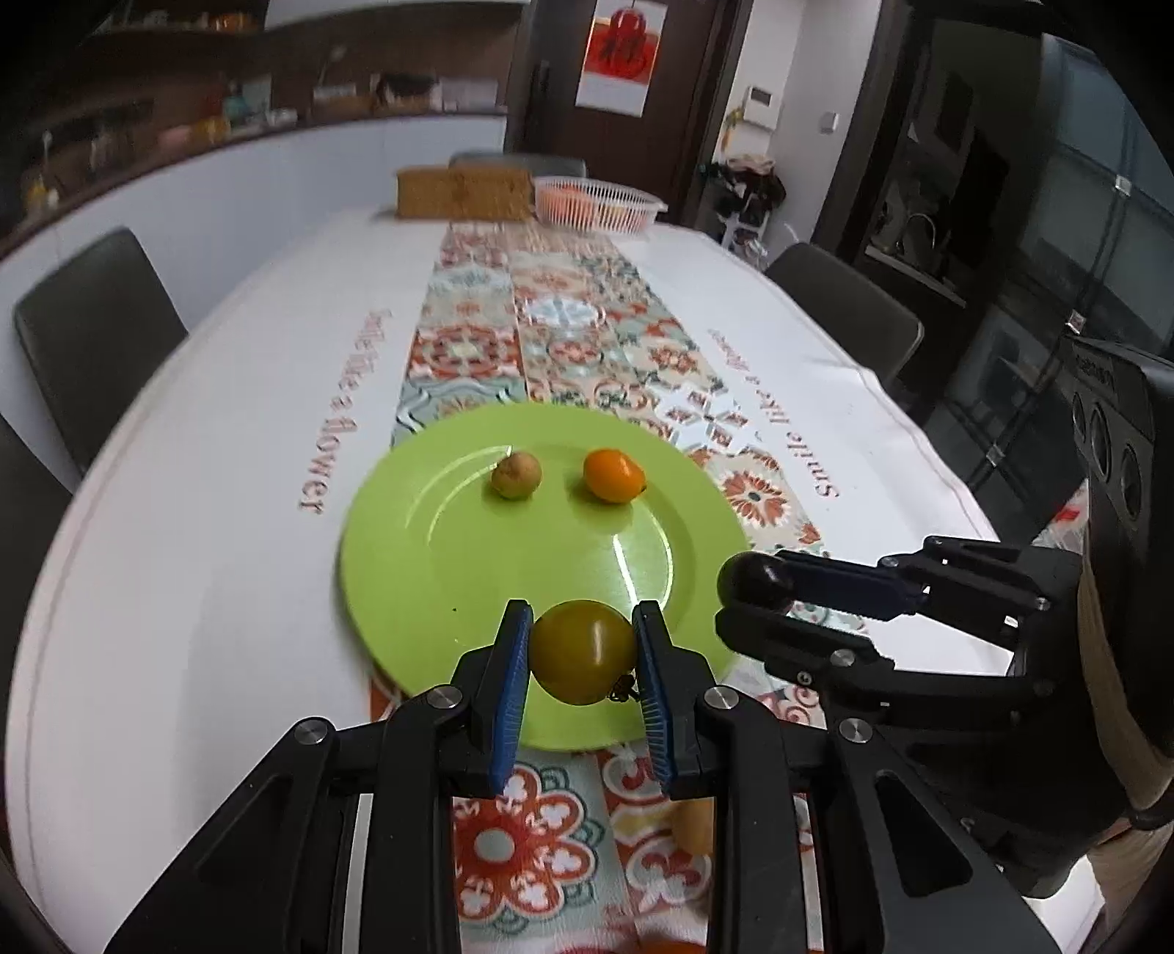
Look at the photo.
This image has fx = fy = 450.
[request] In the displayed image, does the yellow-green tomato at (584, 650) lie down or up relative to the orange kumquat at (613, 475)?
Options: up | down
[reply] down
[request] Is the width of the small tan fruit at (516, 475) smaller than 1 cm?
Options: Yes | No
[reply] No
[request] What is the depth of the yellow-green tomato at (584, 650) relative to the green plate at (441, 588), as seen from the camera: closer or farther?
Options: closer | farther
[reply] closer
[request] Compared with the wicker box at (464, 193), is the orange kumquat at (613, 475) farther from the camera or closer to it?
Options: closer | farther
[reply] closer
